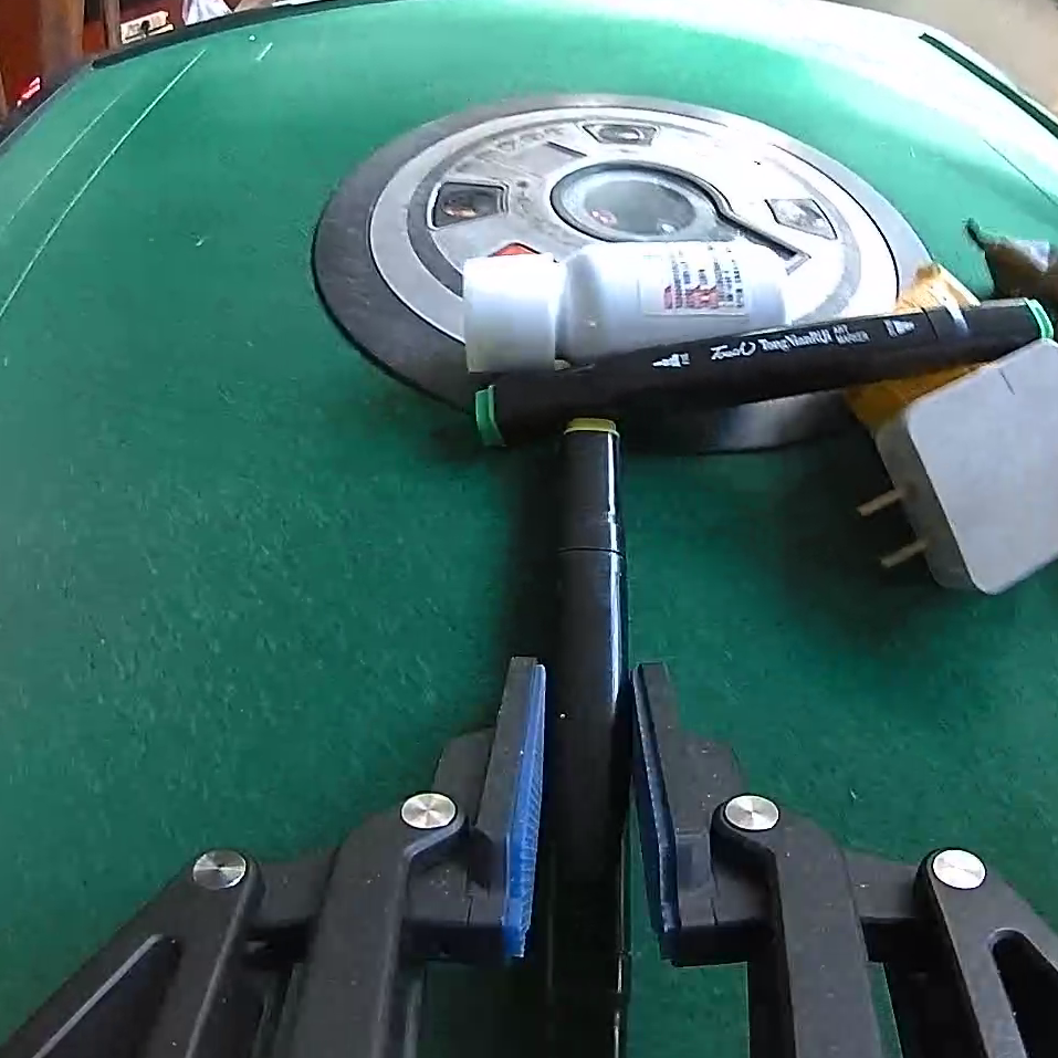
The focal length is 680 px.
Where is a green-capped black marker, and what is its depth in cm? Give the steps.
Position in the image: (767, 355)
Endpoints: (762, 330), (774, 399)
Size in the image = √((774 − 762)² + (399 − 330)²) = 70 px
Physical size ≈ 1.6 cm
Depth = focal length × physical size ÷ size in the image = 680 × 1.6 ÷ 70 = 15.5 cm
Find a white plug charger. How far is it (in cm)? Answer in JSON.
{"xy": [1001, 478], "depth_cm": 12.8}
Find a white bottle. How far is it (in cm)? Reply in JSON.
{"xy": [624, 301], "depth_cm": 15.0}
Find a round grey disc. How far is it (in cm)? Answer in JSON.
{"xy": [480, 167], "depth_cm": 24.3}
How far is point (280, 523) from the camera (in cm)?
15.0
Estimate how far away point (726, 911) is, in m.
0.066
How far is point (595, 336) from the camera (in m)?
0.152
